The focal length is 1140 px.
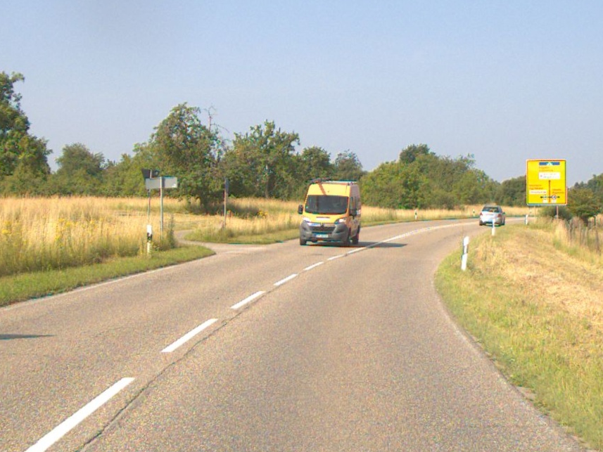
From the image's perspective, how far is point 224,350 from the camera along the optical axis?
12.7m

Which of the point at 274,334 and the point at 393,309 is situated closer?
the point at 274,334

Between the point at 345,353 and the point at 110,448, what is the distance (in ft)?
18.0

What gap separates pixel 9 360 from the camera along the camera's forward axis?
11.7m

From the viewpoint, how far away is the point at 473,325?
15.8 metres

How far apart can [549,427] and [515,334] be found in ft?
16.6

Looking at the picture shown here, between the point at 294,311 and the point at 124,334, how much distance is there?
4.12 m

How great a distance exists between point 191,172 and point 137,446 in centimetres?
6961

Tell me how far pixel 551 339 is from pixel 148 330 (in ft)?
16.9

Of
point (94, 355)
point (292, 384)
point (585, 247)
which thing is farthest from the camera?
point (585, 247)

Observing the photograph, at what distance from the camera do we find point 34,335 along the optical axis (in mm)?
14181

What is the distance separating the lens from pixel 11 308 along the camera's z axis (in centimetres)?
1799

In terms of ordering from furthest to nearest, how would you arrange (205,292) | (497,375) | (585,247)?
(585,247)
(205,292)
(497,375)

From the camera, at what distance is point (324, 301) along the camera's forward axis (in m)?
20.3

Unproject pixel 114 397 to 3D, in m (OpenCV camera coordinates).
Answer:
(-1.53, 1.34, 9.35)

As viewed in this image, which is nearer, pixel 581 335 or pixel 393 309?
pixel 581 335

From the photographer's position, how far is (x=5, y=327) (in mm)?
15219

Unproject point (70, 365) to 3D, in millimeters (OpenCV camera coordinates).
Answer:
(-2279, 1321, 11289)

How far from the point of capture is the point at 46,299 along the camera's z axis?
19.6 metres

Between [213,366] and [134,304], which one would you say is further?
[134,304]

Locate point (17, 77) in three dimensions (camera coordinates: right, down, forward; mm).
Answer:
(-16869, -8432, 67759)

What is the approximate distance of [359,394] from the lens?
9.72 meters

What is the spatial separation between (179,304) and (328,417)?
1083 centimetres
